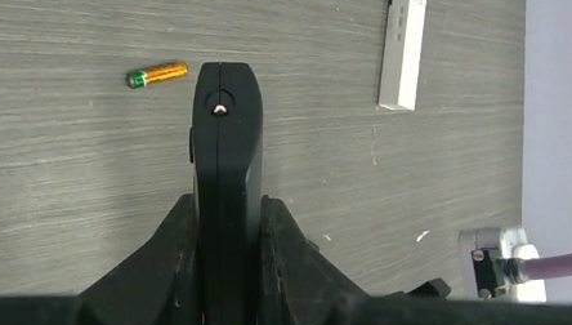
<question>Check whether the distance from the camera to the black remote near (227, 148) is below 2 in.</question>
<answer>no</answer>
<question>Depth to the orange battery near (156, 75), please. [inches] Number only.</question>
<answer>13.8</answer>
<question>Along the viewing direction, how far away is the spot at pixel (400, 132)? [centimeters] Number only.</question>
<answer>58.3</answer>
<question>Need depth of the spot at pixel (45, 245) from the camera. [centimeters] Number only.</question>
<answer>31.1</answer>
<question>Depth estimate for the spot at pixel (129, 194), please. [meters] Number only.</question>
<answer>0.350</answer>
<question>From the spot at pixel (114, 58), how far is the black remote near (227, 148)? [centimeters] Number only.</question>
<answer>26.1</answer>
